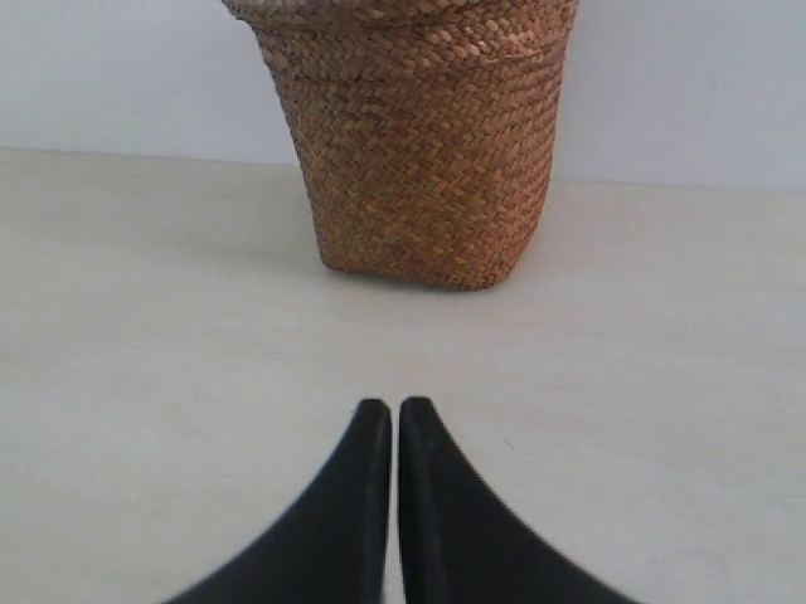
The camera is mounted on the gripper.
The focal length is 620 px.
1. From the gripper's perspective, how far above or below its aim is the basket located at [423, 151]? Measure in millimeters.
7 millimeters up
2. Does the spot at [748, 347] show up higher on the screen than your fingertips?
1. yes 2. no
1.
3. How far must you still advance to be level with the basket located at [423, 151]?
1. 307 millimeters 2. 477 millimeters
1.
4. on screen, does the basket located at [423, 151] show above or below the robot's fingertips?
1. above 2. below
1.
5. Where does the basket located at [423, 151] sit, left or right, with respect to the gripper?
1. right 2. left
1.
